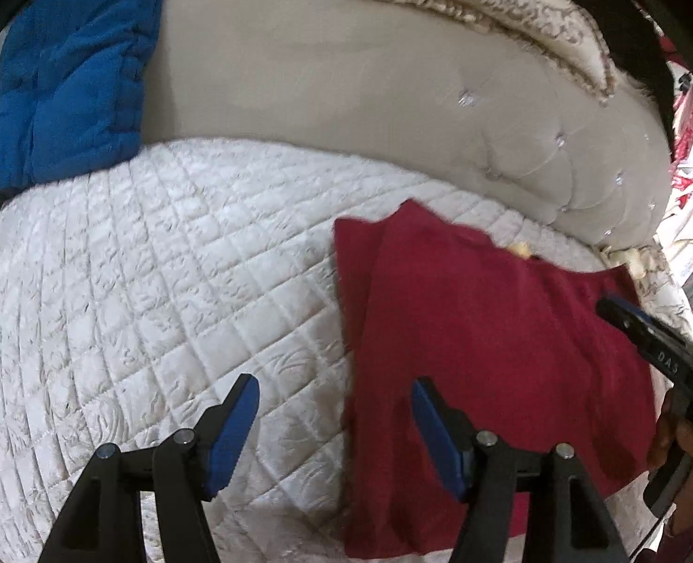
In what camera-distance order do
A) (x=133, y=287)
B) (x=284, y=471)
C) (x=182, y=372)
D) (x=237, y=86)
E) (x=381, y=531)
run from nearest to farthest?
(x=381, y=531), (x=284, y=471), (x=182, y=372), (x=133, y=287), (x=237, y=86)

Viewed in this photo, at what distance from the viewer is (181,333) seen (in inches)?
6.40

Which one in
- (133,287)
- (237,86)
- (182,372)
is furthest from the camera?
(237,86)

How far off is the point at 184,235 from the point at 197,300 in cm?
7.2

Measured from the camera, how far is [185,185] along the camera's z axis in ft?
0.84

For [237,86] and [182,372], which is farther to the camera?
[237,86]

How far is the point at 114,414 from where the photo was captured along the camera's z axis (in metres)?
0.12

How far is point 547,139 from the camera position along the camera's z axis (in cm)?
29.8

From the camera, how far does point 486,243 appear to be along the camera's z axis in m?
0.26

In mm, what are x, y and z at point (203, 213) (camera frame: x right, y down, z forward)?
(-130, -64, 234)

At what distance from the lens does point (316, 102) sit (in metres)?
0.33

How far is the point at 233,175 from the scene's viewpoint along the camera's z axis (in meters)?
0.28

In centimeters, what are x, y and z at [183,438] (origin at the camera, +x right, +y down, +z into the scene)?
(-4.7, 4.5, 6.4)

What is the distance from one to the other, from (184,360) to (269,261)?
0.323 feet

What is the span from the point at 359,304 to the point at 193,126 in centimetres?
39.9

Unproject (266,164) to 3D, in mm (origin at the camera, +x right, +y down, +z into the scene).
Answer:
(-92, -140, 310)

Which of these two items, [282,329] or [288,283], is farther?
[288,283]

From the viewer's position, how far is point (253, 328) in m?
0.18

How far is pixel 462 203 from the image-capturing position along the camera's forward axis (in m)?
0.34

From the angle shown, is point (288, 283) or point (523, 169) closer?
point (288, 283)

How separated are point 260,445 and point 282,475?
0.02 meters

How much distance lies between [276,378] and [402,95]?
352mm

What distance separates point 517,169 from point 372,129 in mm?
215
